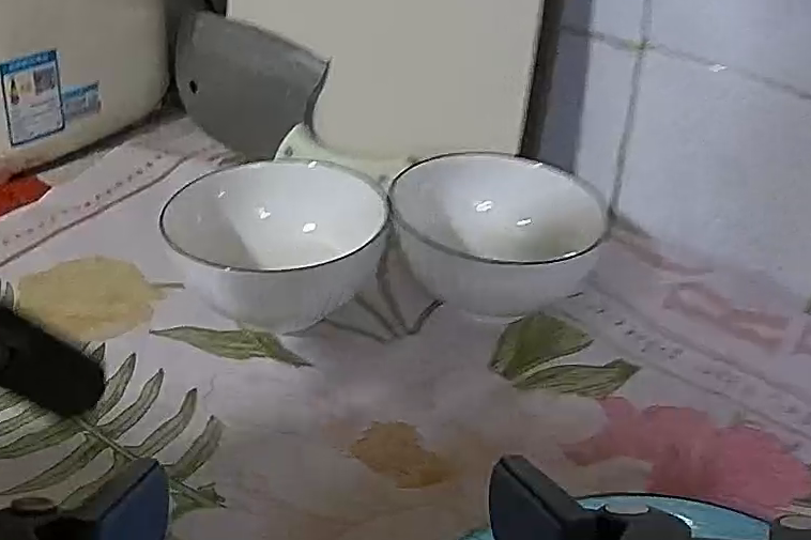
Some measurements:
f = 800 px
(1) If you pull the bowl @ [274, 242] toward the centre of the photo, on which side of it are you, left or right? Return JSON.
Solution: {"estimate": "right"}
(2) With pixel columns counted from the left edge, is the centre column minus the rice cooker's column positive or negative? Return JSON.
Solution: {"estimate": "positive"}
